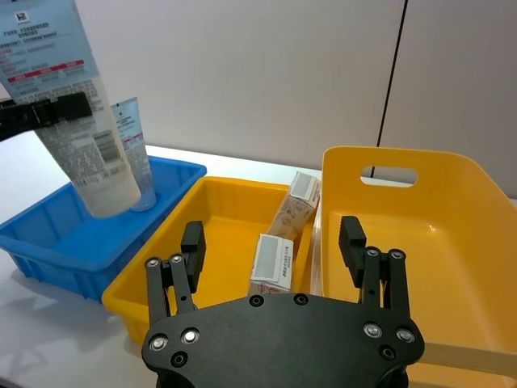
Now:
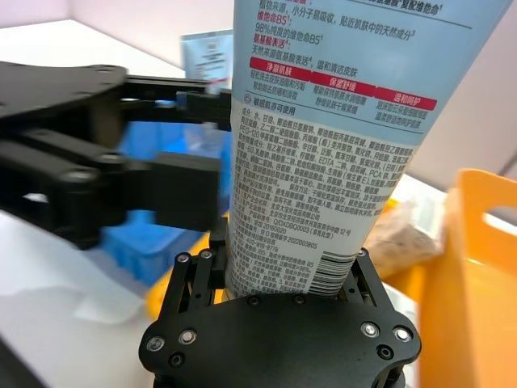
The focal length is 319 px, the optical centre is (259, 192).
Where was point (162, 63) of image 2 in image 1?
hidden
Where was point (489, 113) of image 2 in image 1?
[345, 107]
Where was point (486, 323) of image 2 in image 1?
hidden
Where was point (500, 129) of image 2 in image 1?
[357, 116]
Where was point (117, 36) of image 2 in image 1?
hidden
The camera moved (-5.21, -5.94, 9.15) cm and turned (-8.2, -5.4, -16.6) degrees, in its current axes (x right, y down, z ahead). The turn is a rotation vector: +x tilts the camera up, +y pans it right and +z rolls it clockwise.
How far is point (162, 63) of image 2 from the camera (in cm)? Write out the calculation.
In image 1: hidden, so can't triangulate
Depth by eye ≈ 64.3 cm
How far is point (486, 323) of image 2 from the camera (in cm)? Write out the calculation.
In image 1: hidden, so can't triangulate
Depth by eye ≈ 30.9 cm
